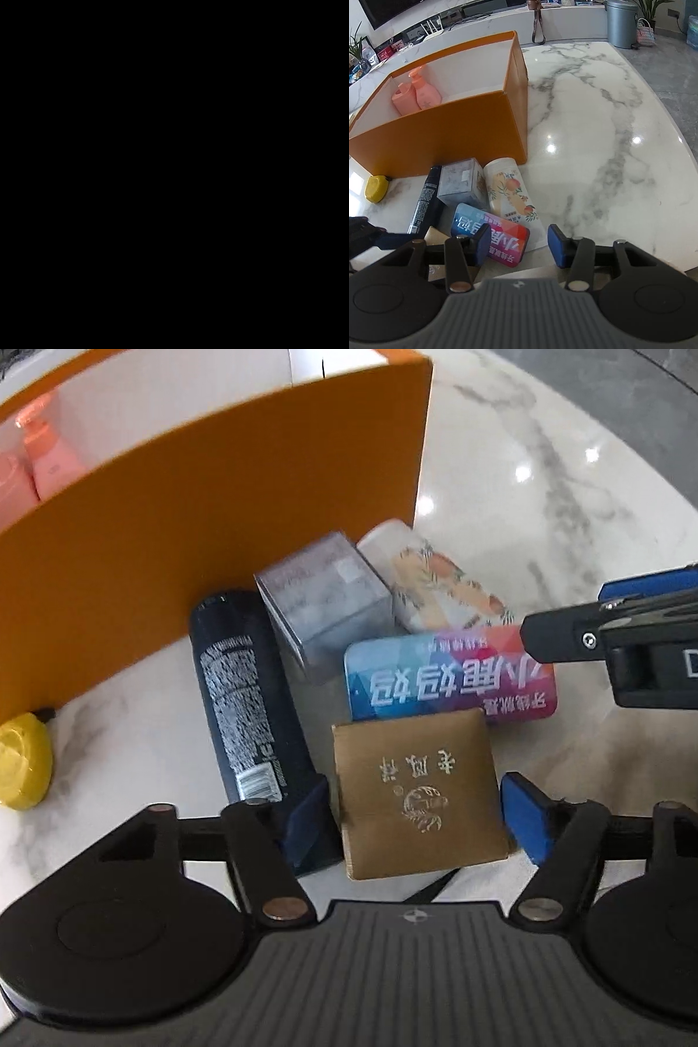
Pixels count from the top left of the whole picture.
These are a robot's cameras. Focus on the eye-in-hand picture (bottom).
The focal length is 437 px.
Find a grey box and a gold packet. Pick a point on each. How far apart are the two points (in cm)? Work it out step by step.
Grey box: pixel (325, 605), depth ~ 16.5 cm
Gold packet: pixel (419, 790), depth ~ 13.5 cm
Gap in the image plane ~ 7.3 cm
Depth gap = 16.5 - 13.5 = 3.0 cm
Straight-line distance = sqrt(gap in the image plane**2 + depth gap**2) = sqrt(7.3**2 + 3.0**2) = 7.9 cm
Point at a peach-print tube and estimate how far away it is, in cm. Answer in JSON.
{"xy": [435, 576], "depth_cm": 19.4}
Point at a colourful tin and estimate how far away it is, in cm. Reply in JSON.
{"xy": [446, 673], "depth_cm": 15.6}
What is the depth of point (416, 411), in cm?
15.5
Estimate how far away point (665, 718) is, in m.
0.20
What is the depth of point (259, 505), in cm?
15.5
